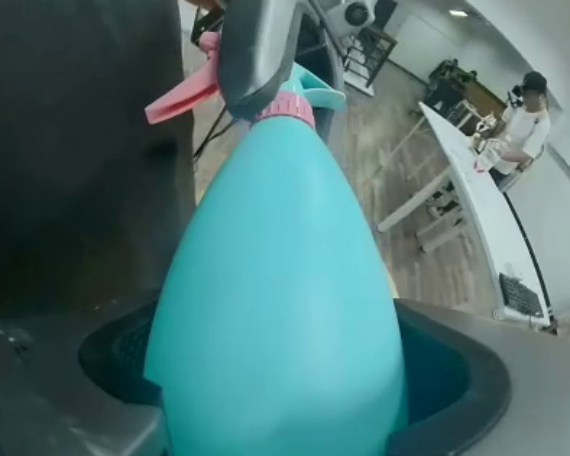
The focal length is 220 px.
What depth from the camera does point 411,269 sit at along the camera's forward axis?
172.7 centimetres

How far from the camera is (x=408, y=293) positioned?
1609 mm

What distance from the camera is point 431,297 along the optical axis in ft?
5.46

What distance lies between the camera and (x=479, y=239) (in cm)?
82.2

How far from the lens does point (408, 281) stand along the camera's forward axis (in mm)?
1661

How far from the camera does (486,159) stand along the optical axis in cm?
91.0

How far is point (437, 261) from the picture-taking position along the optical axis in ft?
6.19

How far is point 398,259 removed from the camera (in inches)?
68.21

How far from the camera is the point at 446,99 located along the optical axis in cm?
309.1

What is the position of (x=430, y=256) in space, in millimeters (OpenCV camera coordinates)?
(1356, 319, 1879)
